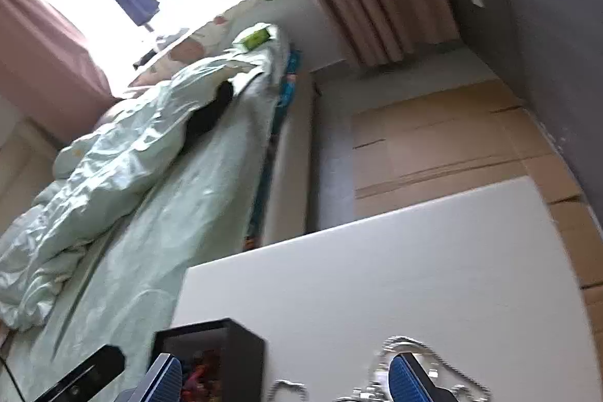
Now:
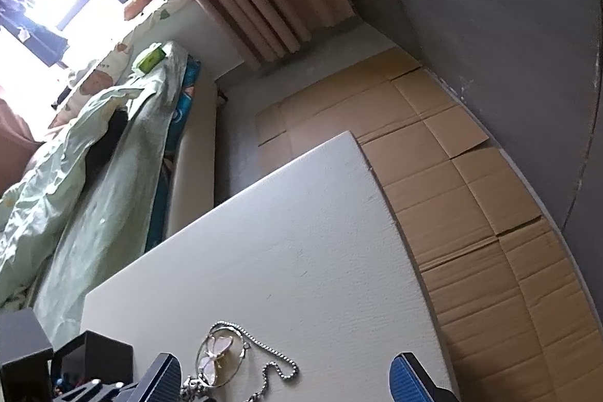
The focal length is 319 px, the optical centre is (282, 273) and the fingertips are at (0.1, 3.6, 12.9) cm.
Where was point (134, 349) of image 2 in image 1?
[268, 344]
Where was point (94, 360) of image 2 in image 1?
[232, 353]
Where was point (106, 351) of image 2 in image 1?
[244, 342]
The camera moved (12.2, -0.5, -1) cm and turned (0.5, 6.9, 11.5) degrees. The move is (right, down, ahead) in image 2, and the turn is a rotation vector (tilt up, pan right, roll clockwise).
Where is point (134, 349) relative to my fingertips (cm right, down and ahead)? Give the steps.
Same point in image 1: (268, 344)
Lens distortion: too large to triangulate
Depth ≈ 30.5 cm
Right of the camera ≈ -15.6 cm
Down from the camera ≈ 8.0 cm
Offset = (right, down, depth) − fingertips = (-15.6, 8.0, 30.5) − (0.1, 3.6, 12.9) = (-15.7, 4.4, 17.6) cm
Would closing now pinch that exact spot? no
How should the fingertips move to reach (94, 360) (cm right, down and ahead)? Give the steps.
Same point in image 1: (232, 353)
Lens distortion: too large to triangulate
Depth ≈ 25.7 cm
Right of the camera ≈ -18.0 cm
Down from the camera ≈ 8.3 cm
Offset = (right, down, depth) − fingertips = (-18.0, 8.3, 25.7) − (0.1, 3.6, 12.9) = (-18.1, 4.7, 12.8) cm
Would closing now pinch that exact spot? no
